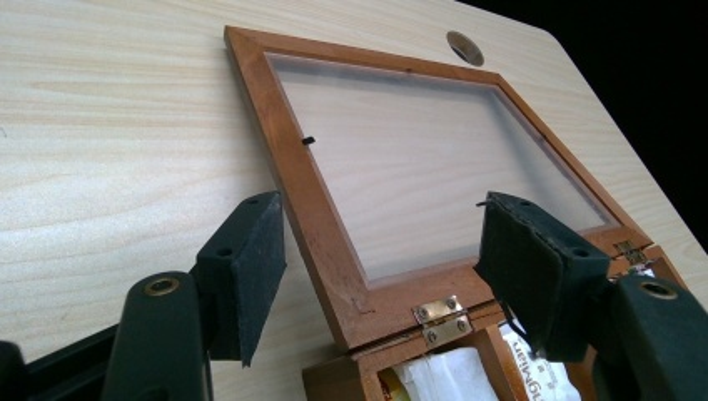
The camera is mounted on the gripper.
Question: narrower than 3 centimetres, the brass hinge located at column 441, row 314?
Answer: yes

